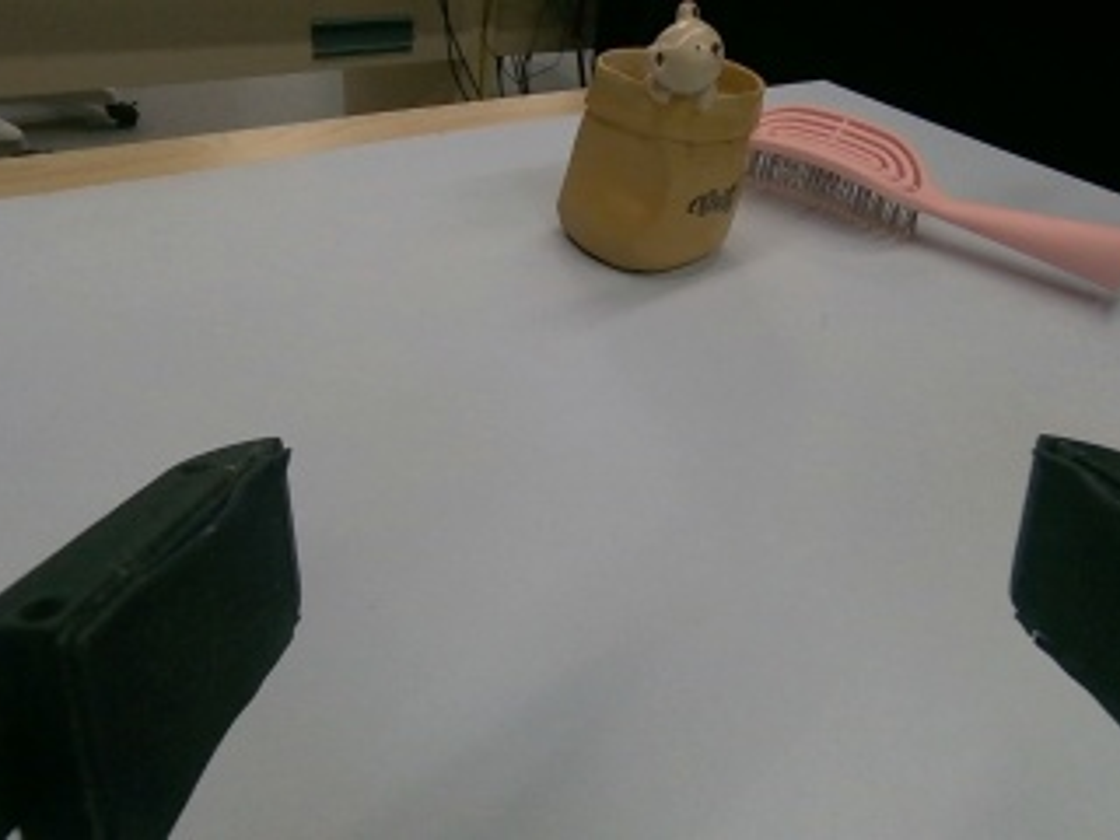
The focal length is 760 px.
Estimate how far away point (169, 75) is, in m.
1.276
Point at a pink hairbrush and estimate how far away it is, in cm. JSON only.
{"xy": [827, 159], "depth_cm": 39.9}
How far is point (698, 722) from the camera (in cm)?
17.4
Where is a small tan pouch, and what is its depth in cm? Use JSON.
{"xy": [659, 159], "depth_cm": 30.7}
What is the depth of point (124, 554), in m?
0.064
